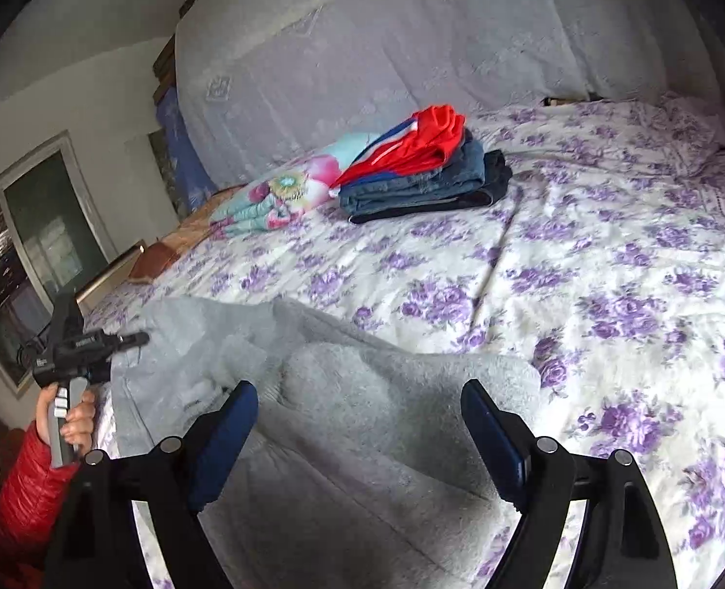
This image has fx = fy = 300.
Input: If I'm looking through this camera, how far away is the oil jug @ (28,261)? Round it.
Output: I can't see the oil jug here.
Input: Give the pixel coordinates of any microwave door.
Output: This photo doesn't show any microwave door.
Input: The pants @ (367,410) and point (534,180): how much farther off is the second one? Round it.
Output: 27cm
